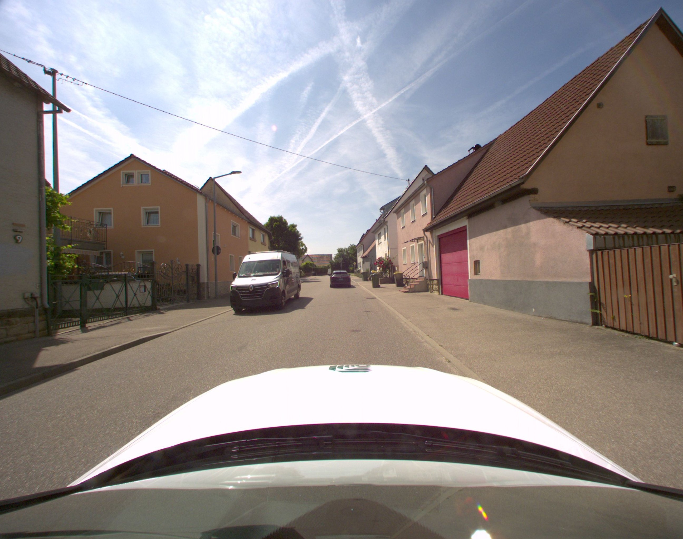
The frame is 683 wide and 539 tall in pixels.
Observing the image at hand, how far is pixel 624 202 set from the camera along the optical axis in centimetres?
711

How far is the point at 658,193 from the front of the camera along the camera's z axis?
283 inches

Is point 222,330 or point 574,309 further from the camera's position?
point 222,330

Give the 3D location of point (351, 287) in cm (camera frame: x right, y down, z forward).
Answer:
(45, 161, 2099)

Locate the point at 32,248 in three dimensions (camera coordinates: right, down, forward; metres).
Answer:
(-8.26, -0.52, 6.72)

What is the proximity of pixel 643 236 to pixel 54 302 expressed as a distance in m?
14.7

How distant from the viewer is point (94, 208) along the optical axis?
14.9m

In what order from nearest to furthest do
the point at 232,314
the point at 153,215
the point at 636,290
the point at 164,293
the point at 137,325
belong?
the point at 636,290 < the point at 137,325 < the point at 232,314 < the point at 164,293 < the point at 153,215

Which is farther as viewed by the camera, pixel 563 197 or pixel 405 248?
pixel 405 248

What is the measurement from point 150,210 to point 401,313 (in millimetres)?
15791

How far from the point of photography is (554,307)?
625cm

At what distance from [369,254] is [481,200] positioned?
27630mm

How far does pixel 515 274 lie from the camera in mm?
7554

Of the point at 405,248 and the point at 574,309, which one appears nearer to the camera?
the point at 574,309

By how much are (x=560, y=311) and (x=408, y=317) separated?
3685 millimetres

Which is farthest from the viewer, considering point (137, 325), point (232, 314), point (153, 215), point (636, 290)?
point (153, 215)

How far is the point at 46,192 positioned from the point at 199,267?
322 inches

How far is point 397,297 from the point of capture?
509 inches

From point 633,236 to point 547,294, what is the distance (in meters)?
1.95

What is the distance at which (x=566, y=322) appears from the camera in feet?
19.0

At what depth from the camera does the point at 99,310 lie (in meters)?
10.6

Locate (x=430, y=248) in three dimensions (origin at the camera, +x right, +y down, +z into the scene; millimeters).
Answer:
(4530, -1035, 13674)

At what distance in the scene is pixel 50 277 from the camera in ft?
23.3
